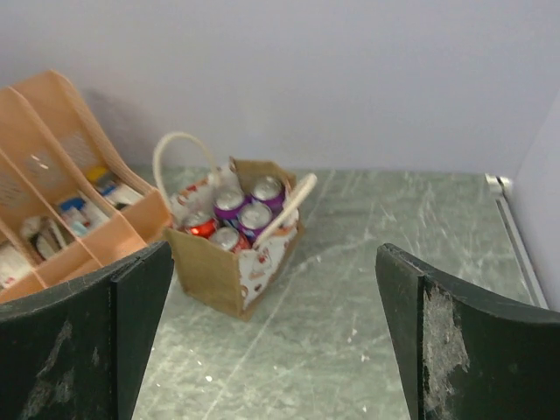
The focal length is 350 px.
depth order pixel column 12, row 107 vs pixel column 409, row 296 - farther - pixel column 12, row 107
depth order pixel column 192, row 358 vs pixel column 184, row 87 - farther - pixel column 184, row 87
depth order pixel column 27, row 321 vs pixel column 154, row 75 - farther - pixel column 154, row 75
pixel column 544, row 59 depth from viewpoint - 55.4 cm
dist pixel column 27, row 321 to pixel column 184, row 87 - 70.9 cm
